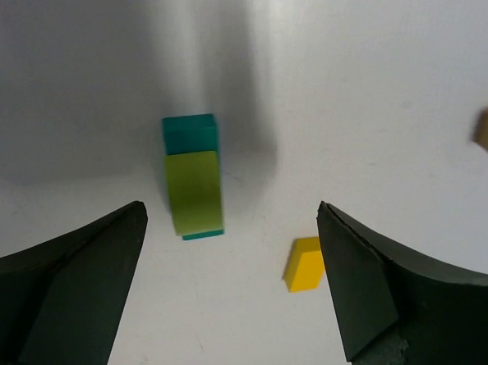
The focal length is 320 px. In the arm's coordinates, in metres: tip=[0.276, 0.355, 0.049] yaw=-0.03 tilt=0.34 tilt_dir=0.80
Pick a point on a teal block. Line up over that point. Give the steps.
Teal block: pixel (187, 134)
Where the gripper would land: (219, 167)
Offset right in the picture ≈ -0.016 m
Offset up in the picture ≈ 0.030 m
Picture right, in the arm's axes = (cos(yaw), sin(yaw)) = (cos(-0.03), sin(-0.03)) = (1.000, -0.030)
Picture up, in the arm's axes = (-sin(yaw), cos(yaw)) = (0.030, 1.000)
Move = offset right × picture right + offset up × picture up = -0.016 × (1.000, -0.030) + 0.030 × (0.030, 1.000) = (-0.015, 0.030) m
Target = tip + move = (0.276, 0.355) + (-0.015, 0.030) = (0.261, 0.385) m
Distance to move = √((-0.015)² + 0.030²) = 0.034 m
Lined up before the move (within 0.02 m)? 0.034 ≥ 0.02, so no
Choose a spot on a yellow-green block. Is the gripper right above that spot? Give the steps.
Yellow-green block: pixel (192, 172)
Where the gripper would land: (219, 167)
Offset right in the picture ≈ -0.015 m
Offset up in the picture ≈ 0.015 m
Picture right, in the arm's axes = (cos(yaw), sin(yaw)) = (cos(-0.03), sin(-0.03)) = (1.000, -0.030)
Picture up, in the arm's axes = (-sin(yaw), cos(yaw)) = (0.030, 1.000)
Move = offset right × picture right + offset up × picture up = -0.015 × (1.000, -0.030) + 0.015 × (0.030, 1.000) = (-0.015, 0.015) m
Target = tip + move = (0.276, 0.355) + (-0.015, 0.015) = (0.261, 0.370) m
Distance to move = √((-0.015)² + 0.015²) = 0.021 m
Lined up (within 0.02 m)? 0.021 ≥ 0.02, so no
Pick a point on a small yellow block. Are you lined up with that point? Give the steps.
Small yellow block: pixel (306, 268)
Where the gripper would land: (219, 167)
Offset right in the picture ≈ 0.060 m
Offset up in the picture ≈ -0.095 m
Picture right, in the arm's axes = (cos(yaw), sin(yaw)) = (cos(-0.03), sin(-0.03)) = (1.000, -0.030)
Picture up, in the arm's axes = (-sin(yaw), cos(yaw)) = (0.030, 1.000)
Move = offset right × picture right + offset up × picture up = 0.060 × (1.000, -0.030) + (-0.095) × (0.030, 1.000) = (0.057, -0.097) m
Target = tip + move = (0.276, 0.355) + (0.057, -0.097) = (0.333, 0.258) m
Distance to move = √(0.057² + (-0.097)²) = 0.113 m
Lined up (within 0.02 m)? 0.113 ≥ 0.02, so no
